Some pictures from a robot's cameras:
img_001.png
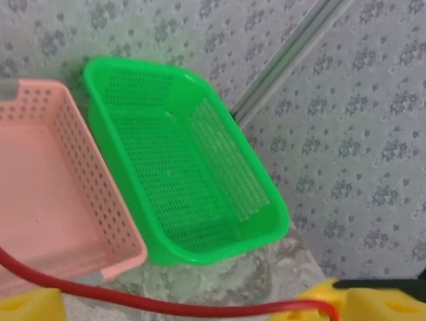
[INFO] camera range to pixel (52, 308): 3 inches
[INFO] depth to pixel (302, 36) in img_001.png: 31 inches
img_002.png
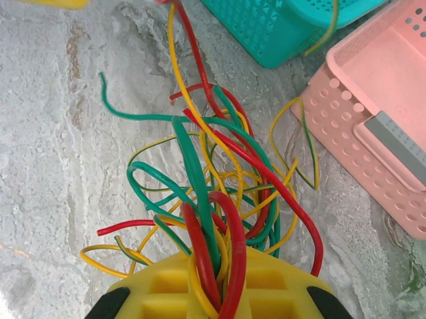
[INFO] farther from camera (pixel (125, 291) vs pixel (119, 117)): Pixel (119, 117)
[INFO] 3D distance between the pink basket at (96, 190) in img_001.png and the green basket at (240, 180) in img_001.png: 11 inches
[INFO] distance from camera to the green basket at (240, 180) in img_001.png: 26 inches
